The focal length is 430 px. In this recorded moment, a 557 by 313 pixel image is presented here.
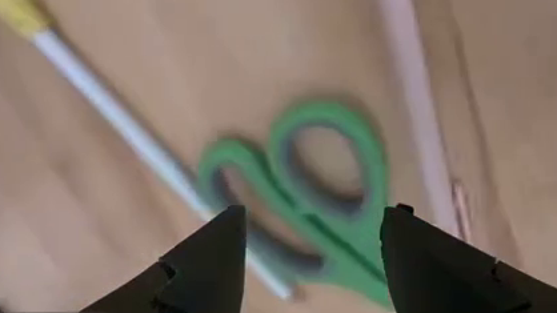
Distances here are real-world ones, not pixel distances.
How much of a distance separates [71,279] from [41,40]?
146 millimetres

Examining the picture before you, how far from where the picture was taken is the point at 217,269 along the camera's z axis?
7.3cm

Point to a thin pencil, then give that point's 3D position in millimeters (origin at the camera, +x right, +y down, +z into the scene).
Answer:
[405,67], at (40, -28, 134)

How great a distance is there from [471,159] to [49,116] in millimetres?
172

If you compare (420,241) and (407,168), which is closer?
(420,241)

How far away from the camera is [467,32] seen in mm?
124

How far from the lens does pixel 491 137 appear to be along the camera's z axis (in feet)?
0.449

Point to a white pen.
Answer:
(128,127)

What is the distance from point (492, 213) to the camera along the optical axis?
0.491ft

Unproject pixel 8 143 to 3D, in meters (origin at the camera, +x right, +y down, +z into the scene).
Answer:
(-0.130, -0.006, 0.208)

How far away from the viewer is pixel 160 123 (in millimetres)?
173

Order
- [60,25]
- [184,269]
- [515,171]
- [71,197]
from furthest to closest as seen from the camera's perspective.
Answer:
[71,197]
[60,25]
[515,171]
[184,269]

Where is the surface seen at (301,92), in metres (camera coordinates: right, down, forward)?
(0.008, -0.022, 0.149)

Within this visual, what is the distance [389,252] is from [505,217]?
0.071 meters

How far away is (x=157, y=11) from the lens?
0.150 m

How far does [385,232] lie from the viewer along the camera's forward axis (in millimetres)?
103

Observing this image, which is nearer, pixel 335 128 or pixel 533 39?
pixel 533 39

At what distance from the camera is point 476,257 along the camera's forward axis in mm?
78

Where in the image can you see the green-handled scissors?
[313,215]

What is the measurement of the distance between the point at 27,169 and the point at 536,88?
0.220 metres
